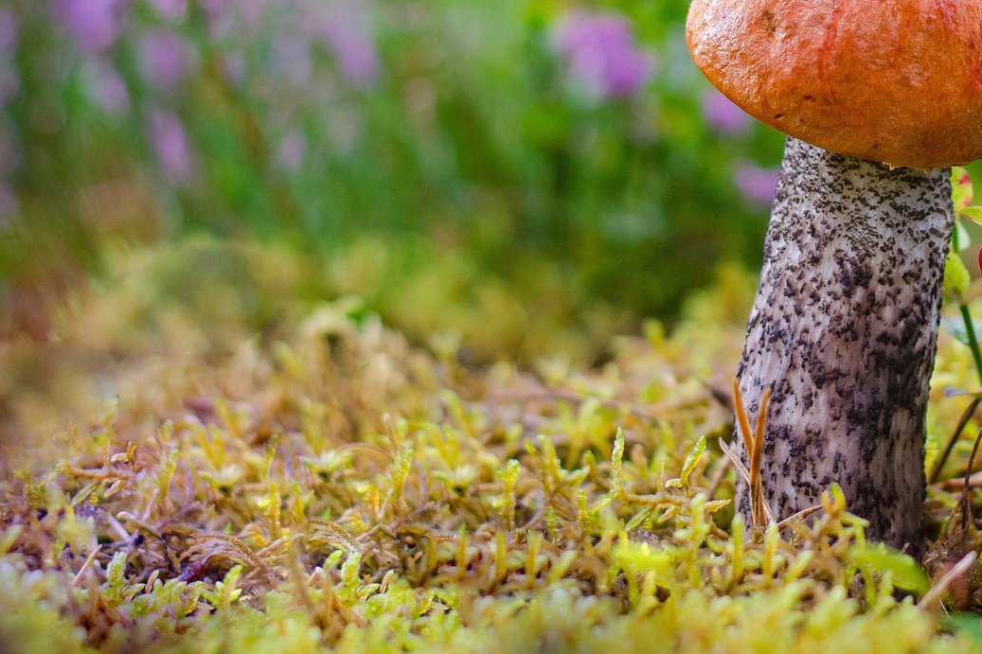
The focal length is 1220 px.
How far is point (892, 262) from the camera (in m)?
0.207
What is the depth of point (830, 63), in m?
0.184
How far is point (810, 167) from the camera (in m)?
0.210
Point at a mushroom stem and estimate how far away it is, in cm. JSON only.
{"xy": [848, 338], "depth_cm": 21.0}
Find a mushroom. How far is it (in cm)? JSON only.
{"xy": [856, 180], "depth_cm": 20.5}
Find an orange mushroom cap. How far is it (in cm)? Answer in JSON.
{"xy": [863, 33], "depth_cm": 18.4}
